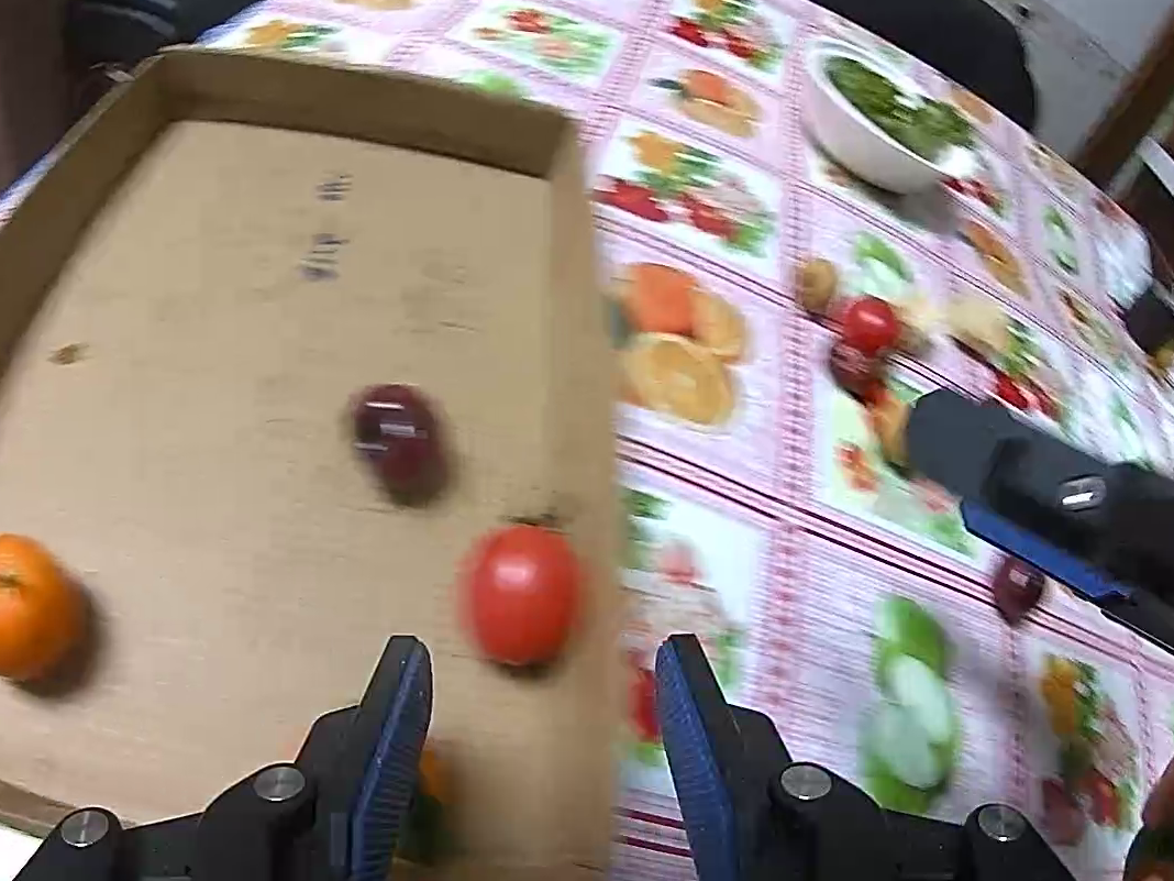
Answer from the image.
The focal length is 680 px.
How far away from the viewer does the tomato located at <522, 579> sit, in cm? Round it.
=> The tomato located at <522, 579> sits about 16 cm away.
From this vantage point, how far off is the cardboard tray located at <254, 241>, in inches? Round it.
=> That's 9 in.
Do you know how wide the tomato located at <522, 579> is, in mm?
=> My estimate is 28 mm.
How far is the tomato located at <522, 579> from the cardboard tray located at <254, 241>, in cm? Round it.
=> 17 cm or so.
